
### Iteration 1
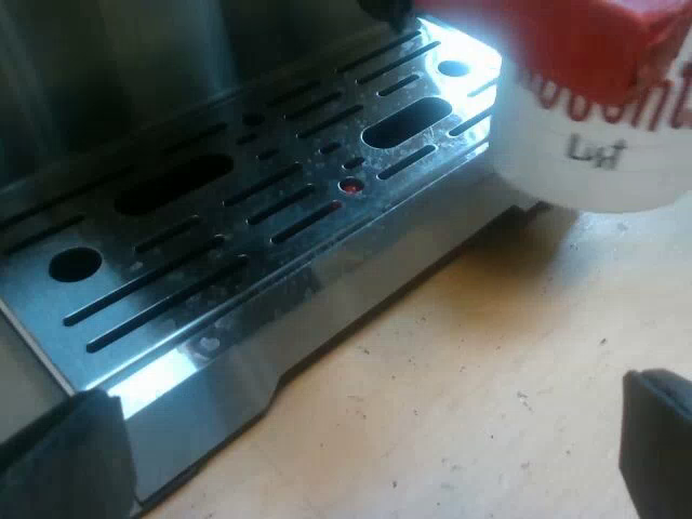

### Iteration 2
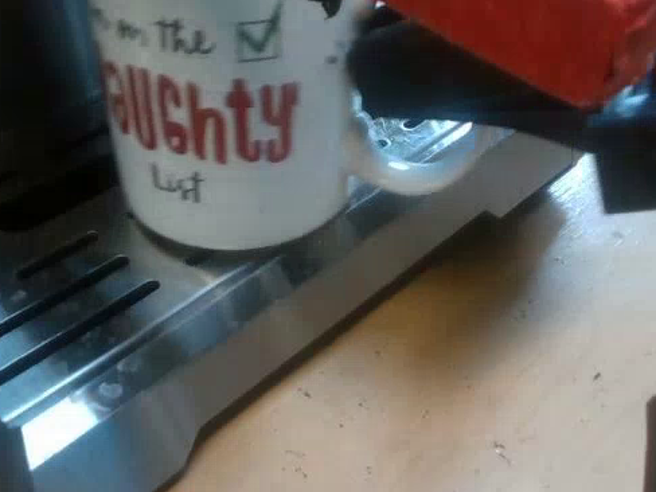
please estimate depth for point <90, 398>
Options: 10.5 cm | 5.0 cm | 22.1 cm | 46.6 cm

22.1 cm

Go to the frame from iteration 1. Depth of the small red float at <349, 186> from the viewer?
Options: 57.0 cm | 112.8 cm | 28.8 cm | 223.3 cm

28.8 cm

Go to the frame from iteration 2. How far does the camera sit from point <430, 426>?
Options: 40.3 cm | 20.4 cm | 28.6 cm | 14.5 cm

28.6 cm

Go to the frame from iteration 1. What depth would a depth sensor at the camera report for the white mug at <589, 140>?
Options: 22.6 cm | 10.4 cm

22.6 cm

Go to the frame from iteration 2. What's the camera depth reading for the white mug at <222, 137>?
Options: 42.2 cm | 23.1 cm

23.1 cm

